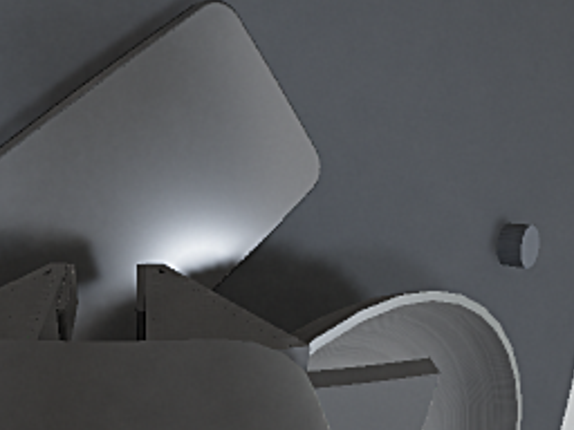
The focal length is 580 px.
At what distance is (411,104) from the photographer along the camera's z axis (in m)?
0.246

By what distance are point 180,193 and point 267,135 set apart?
37 millimetres

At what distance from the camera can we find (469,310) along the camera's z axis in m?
0.195

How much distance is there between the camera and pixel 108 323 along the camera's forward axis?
15.6 cm

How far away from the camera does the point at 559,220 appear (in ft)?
1.161

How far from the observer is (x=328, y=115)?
0.214m

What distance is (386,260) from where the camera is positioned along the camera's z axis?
24.1cm

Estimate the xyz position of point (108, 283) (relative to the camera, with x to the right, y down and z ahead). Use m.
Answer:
(-0.049, 0.019, 0.155)

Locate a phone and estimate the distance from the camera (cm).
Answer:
(99, 193), 15.1 cm

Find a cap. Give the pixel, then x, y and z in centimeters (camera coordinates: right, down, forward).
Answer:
(519, 245), at (12.2, 1.7, 29.0)

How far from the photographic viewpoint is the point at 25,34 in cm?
14.1

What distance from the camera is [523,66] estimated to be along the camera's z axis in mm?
313

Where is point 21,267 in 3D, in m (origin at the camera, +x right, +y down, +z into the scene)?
(-0.068, 0.015, 0.139)
